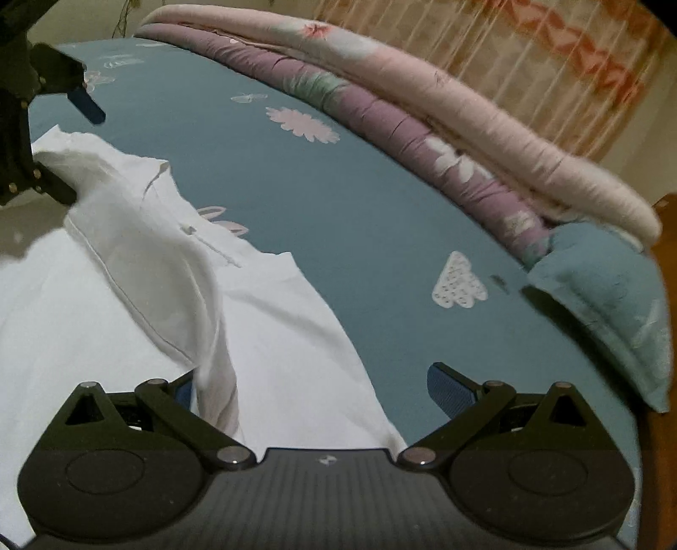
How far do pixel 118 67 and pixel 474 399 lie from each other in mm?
838

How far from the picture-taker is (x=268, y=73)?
2.010 feet

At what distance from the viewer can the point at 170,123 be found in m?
0.355

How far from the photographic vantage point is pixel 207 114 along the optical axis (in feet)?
1.361

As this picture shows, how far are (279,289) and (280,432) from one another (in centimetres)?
10.3

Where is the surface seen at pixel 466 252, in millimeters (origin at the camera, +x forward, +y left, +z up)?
(447, -208, 60)

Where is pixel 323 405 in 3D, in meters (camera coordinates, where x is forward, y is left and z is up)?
(0.187, 0.004, -0.070)

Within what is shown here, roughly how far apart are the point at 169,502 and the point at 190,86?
0.671 meters

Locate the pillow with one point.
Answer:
(605, 296)

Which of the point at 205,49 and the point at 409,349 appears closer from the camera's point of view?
the point at 409,349

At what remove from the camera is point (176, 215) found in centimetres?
24.9

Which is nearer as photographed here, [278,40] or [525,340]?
[525,340]

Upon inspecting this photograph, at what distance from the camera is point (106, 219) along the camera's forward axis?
0.167 metres

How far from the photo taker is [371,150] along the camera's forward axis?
1.909 ft

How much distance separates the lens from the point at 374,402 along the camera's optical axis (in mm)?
205

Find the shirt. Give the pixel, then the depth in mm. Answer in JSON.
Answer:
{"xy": [126, 236], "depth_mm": 163}

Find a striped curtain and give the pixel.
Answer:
(528, 63)

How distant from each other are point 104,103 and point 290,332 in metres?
0.479

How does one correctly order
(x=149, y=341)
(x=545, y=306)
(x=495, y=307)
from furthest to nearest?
(x=545, y=306), (x=495, y=307), (x=149, y=341)

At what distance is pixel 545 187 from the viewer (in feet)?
1.611
